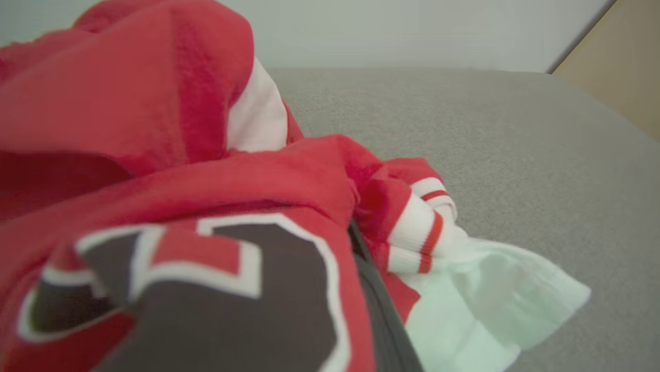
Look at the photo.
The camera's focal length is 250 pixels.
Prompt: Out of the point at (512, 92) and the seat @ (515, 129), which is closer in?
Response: seat @ (515, 129)

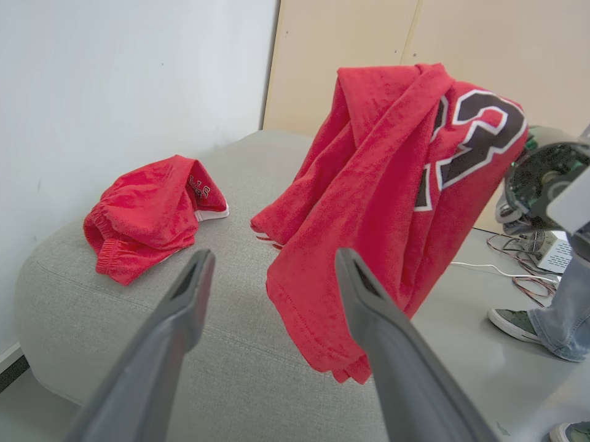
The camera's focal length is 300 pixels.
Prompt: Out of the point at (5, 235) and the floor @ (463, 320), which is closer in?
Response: point at (5, 235)

